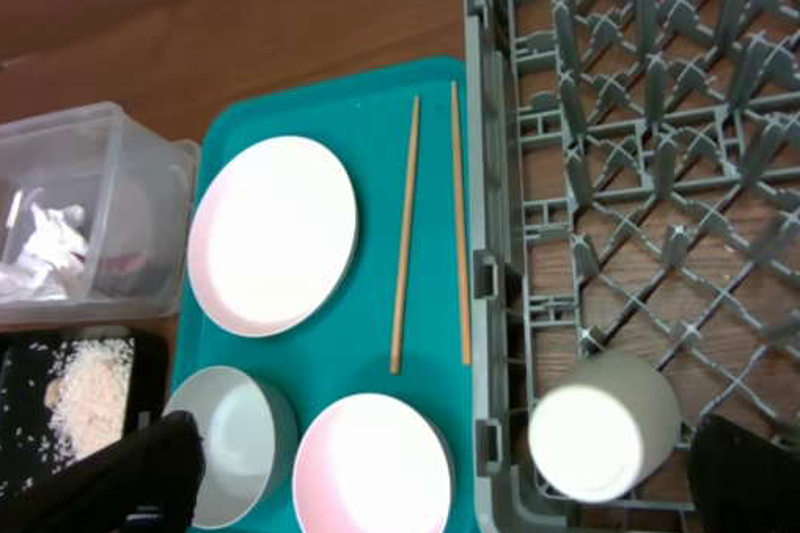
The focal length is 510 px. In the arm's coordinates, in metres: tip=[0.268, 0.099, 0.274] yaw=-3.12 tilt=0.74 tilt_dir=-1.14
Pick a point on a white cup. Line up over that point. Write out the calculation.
White cup: pixel (607, 420)
Spot straight below the gripper: (560, 402)
Offset right in the picture ≈ 0.021 m
Offset up in the picture ≈ -0.007 m
Picture right, in the arm's axes = (cos(yaw), sin(yaw)) = (cos(-3.12), sin(-3.12)) = (-1.000, -0.022)
Picture up, in the arm's axes = (-sin(yaw), cos(yaw)) = (0.022, -1.000)
Move = offset right * picture right + offset up * picture up = 0.021 * (-1.000, -0.022) + (-0.007) * (0.022, -1.000) = (-0.021, 0.007) m
Target = tip + move = (0.268, 0.099) + (-0.021, 0.007) = (0.247, 0.106) m
Length of the move = sqrt((-0.021)^2 + 0.007^2) = 0.022 m
Already lined up (within 0.02 m)? 0.022 >= 0.02, so no
